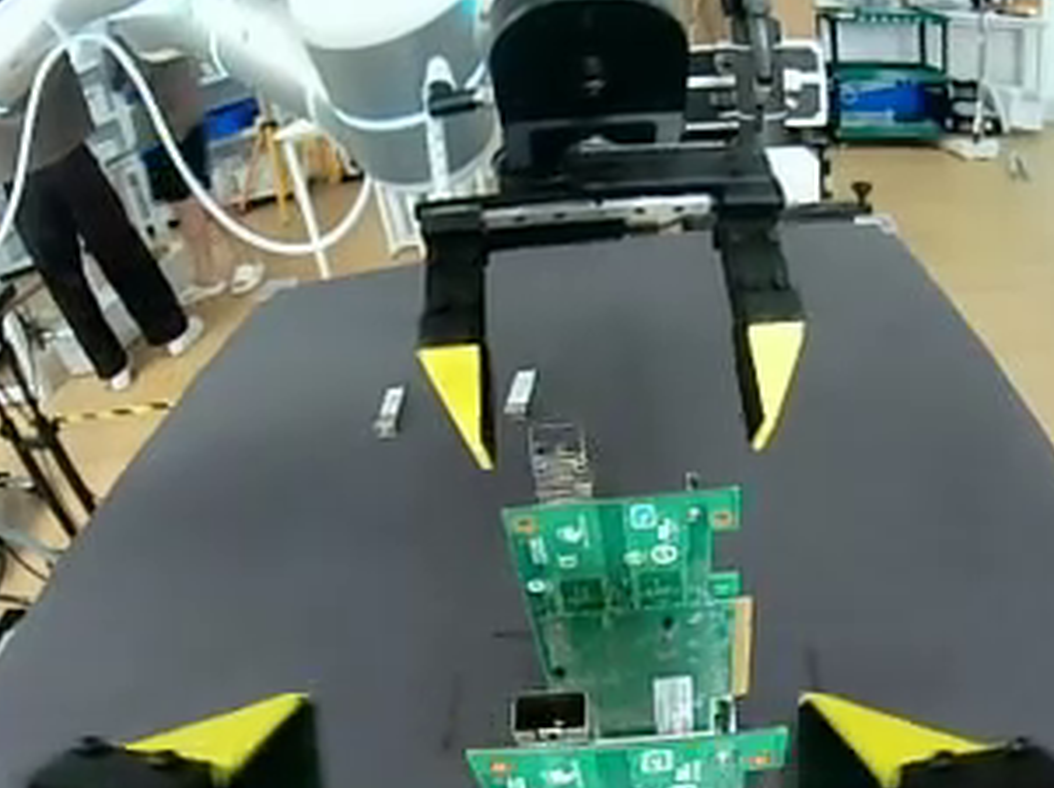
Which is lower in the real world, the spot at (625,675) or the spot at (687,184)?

The spot at (625,675).

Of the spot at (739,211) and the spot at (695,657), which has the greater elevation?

The spot at (739,211).

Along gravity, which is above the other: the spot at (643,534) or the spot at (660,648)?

The spot at (643,534).

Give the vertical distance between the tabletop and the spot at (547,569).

4.9 inches.

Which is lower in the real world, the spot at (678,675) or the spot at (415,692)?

The spot at (415,692).

